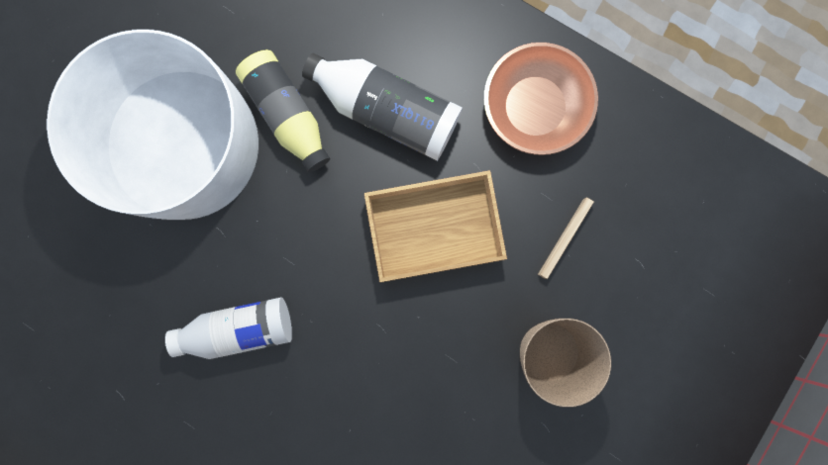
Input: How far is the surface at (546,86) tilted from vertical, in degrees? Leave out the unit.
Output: 90
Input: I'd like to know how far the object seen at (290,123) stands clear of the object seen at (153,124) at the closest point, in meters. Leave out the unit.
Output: 0.008
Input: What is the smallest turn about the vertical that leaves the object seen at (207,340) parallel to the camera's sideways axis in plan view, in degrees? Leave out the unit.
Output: 12
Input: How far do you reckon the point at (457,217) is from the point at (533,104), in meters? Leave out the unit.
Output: 0.163
